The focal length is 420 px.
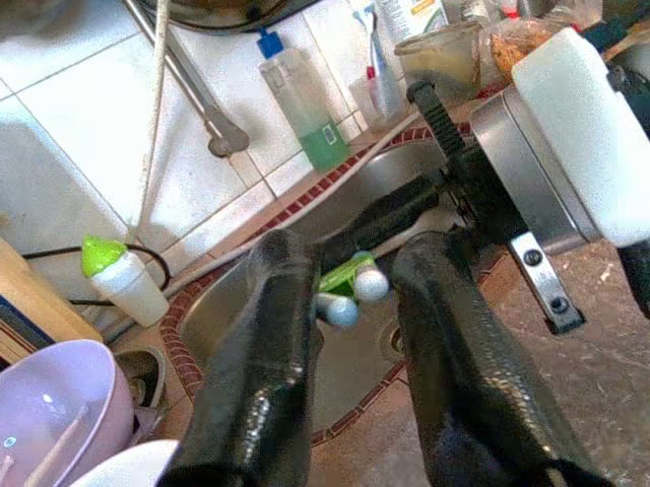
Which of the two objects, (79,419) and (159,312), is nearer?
(79,419)

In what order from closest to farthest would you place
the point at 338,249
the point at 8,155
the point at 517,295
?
the point at 338,249 < the point at 517,295 < the point at 8,155

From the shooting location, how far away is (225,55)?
1.867ft

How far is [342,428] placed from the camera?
22.0 centimetres

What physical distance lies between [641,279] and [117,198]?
1.775 feet

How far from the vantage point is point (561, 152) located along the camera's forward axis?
101 millimetres

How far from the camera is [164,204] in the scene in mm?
549

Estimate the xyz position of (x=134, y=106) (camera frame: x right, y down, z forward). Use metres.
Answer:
(-0.243, -0.175, 0.517)

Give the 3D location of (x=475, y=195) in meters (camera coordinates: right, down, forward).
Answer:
(0.050, -0.016, 0.135)

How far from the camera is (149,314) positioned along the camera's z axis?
0.457 meters

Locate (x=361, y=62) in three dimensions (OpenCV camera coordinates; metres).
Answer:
(0.059, -0.305, 0.684)

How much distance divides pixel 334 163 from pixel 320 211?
0.097 meters

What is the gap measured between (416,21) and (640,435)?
657mm

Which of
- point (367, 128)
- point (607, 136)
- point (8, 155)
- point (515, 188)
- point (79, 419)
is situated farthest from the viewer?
point (367, 128)

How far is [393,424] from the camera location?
20.7 centimetres

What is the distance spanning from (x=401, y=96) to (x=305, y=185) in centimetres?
20.1

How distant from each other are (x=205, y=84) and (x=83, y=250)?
277 mm

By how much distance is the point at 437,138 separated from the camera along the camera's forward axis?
0.155 meters

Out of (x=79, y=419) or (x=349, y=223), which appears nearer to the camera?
(x=349, y=223)

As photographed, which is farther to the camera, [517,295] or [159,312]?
[159,312]

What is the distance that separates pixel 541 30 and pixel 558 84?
454 millimetres

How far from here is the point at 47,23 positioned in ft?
1.504

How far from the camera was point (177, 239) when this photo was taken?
1.846 ft
